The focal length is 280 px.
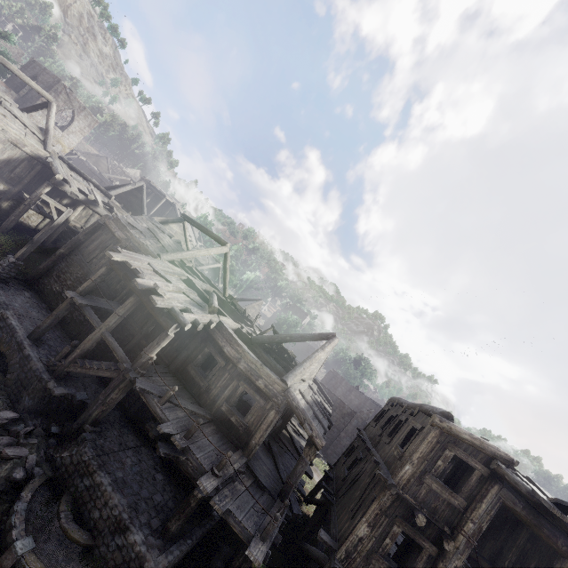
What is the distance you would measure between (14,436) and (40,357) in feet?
10.3

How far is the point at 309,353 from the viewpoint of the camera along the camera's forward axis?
58.0 m

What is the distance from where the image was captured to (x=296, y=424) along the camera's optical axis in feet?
64.5

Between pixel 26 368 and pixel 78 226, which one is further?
pixel 78 226

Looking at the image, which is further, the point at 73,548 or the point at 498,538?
the point at 498,538

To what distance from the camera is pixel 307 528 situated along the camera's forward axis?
42.5 ft

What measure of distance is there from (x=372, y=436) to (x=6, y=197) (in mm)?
27128

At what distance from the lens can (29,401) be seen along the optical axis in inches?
419

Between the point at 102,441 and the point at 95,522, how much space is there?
2526 mm

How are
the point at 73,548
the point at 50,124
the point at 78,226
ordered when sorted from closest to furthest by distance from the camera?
the point at 73,548 < the point at 50,124 < the point at 78,226

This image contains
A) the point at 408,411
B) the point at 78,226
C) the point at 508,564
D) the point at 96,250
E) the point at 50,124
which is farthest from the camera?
the point at 78,226

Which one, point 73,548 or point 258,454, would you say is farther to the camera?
point 258,454

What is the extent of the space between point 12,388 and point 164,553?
824 centimetres

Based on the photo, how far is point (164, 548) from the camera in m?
8.57

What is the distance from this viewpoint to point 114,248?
41.1ft

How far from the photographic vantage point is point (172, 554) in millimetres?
8490

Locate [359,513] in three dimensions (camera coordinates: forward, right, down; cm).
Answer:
(969, 257, 782)

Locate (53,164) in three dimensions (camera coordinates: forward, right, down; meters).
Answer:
(18.95, -15.33, -7.98)

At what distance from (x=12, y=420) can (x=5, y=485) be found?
2.26 metres

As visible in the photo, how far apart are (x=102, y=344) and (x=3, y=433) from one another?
4.93m

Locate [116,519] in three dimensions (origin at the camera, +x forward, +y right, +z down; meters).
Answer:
(8.33, -4.91, 6.89)

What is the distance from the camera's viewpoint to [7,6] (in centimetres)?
7429

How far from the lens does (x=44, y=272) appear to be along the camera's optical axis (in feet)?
52.3
